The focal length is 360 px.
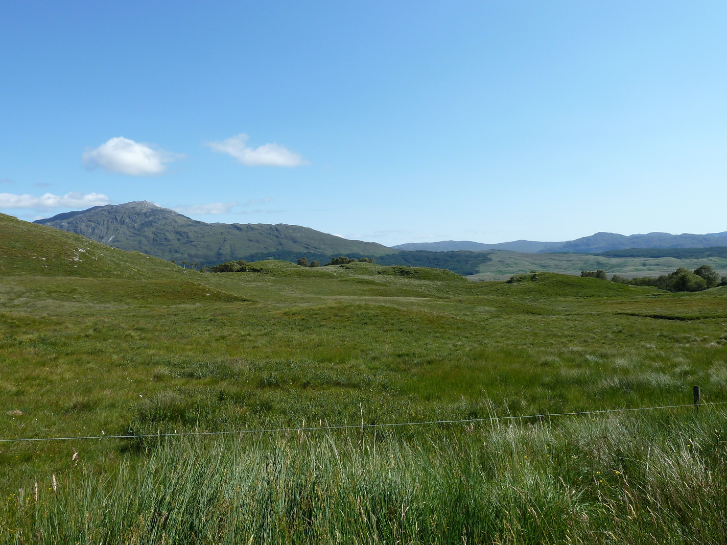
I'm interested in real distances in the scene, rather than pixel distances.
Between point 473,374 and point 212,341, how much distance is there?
1309 centimetres

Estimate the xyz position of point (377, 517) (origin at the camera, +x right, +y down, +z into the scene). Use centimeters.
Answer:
(11, 189, 276)

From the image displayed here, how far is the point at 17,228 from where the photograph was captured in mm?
71075

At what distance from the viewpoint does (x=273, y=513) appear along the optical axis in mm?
2831

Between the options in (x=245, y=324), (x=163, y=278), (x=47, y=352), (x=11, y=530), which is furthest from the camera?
(x=163, y=278)

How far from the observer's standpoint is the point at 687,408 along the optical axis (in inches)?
261

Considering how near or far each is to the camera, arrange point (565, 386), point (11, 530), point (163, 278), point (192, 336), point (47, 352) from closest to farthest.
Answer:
point (11, 530) → point (565, 386) → point (47, 352) → point (192, 336) → point (163, 278)

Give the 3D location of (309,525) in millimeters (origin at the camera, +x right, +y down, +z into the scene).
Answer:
(-428, 2012, 2825)

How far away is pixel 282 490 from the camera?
2.93m

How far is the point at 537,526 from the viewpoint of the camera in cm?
268

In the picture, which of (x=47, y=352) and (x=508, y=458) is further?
(x=47, y=352)

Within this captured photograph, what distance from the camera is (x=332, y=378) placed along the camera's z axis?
11193 mm

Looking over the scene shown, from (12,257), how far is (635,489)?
7777 centimetres

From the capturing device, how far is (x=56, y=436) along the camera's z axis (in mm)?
6096

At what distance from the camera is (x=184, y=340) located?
18.0 m

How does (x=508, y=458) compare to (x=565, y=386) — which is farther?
(x=565, y=386)

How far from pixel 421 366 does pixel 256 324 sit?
1593cm

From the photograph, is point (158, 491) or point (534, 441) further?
point (534, 441)

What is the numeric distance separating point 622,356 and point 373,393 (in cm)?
1145

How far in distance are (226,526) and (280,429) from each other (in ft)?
11.0

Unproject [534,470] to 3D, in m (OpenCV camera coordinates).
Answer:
(1.74, 2.02, 3.71)

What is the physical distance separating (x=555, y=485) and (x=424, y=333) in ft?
72.1

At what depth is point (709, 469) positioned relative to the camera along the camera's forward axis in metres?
3.28
